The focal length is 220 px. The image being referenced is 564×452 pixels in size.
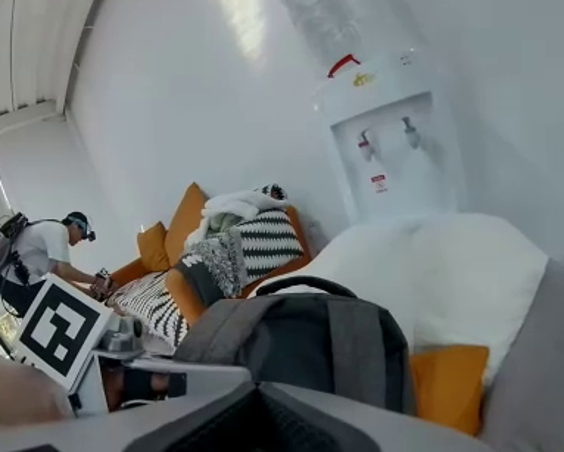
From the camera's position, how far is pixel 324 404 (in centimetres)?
7.2

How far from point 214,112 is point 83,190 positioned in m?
2.260

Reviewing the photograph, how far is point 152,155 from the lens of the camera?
1483mm

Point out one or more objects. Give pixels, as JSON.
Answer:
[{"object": "water dispenser", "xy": [382, 139]}]

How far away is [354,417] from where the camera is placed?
61 mm

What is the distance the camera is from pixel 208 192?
1.326 m

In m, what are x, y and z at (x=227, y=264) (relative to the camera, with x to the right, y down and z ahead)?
(-0.160, 0.110, 0.632)

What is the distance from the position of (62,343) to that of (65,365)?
1.5 cm

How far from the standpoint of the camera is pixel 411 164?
495 millimetres

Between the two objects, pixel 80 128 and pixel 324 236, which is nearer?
pixel 324 236

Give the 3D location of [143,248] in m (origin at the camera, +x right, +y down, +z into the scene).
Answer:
(-1.191, 0.154, 1.706)

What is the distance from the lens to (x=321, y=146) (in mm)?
892

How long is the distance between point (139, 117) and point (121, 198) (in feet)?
3.341

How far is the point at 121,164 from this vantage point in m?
1.784

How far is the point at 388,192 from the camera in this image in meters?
0.554

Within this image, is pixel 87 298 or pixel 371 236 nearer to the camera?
pixel 87 298

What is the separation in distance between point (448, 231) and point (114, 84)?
7.480ft

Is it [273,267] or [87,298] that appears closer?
[87,298]
